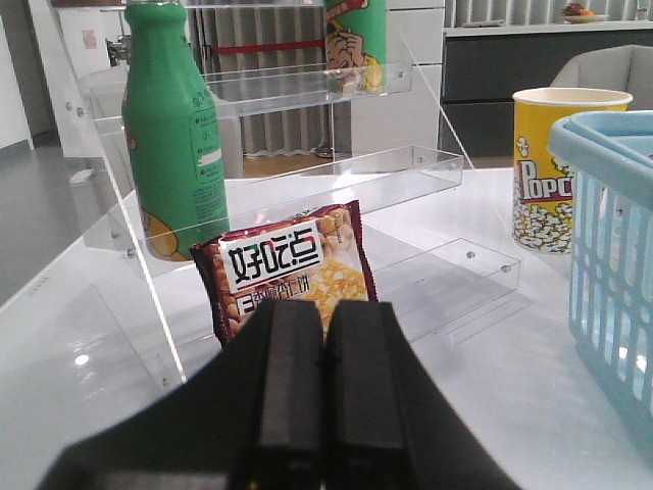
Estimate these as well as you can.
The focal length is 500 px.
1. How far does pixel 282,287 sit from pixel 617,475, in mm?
244
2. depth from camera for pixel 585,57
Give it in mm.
1740
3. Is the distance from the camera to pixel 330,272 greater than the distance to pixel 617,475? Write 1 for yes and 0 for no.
1
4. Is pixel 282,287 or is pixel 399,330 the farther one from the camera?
pixel 282,287
